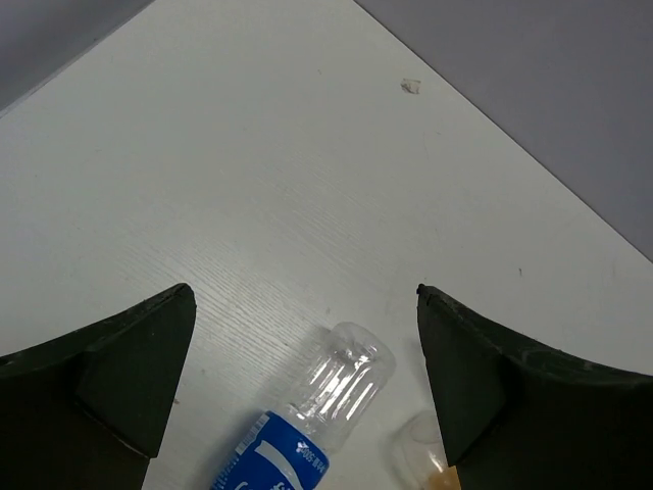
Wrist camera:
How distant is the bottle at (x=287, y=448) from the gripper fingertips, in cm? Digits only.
18.0
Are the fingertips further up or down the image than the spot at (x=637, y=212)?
down
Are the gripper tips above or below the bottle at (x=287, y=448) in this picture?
above
